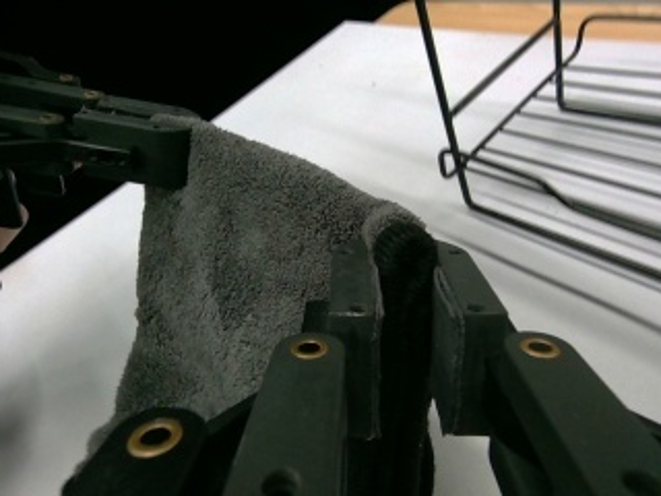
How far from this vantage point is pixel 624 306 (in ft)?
0.636

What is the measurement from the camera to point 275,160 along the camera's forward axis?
146 mm

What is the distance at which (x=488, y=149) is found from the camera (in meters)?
0.300

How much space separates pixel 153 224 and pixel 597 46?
34.8 centimetres

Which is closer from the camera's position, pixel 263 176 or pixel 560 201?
pixel 263 176

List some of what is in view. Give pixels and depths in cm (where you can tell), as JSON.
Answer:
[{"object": "black hem", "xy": [405, 257]}, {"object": "towel", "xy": [240, 271], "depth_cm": 15.2}]

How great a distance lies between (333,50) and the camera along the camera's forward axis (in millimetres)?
519

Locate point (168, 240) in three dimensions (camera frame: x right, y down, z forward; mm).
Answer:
(-63, -3, 177)

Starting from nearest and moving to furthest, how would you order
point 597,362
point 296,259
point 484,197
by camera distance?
point 296,259 → point 597,362 → point 484,197

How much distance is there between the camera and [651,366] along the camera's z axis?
17.3cm

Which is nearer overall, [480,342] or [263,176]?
[480,342]

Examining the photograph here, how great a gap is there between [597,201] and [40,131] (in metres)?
0.258

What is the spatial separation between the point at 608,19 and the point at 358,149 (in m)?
0.252

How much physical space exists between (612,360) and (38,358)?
0.361m

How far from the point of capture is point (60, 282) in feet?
1.282

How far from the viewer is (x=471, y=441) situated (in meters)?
0.182

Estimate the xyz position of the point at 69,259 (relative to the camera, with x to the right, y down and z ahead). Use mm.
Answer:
(-233, 10, 412)

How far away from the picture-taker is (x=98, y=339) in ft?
1.052
